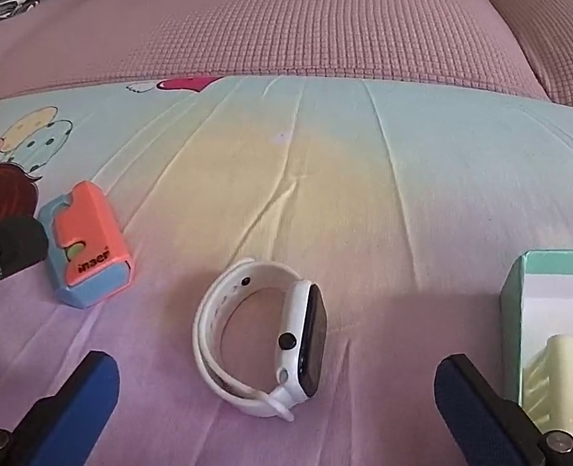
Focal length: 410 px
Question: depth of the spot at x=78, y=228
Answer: Approximately 18.3 cm.

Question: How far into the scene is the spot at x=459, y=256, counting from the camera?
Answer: About 16.6 cm.

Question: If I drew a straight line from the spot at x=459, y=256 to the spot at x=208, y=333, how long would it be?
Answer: It comes to 11.0 cm.

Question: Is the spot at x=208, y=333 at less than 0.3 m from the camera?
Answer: Yep

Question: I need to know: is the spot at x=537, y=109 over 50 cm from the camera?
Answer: Nope

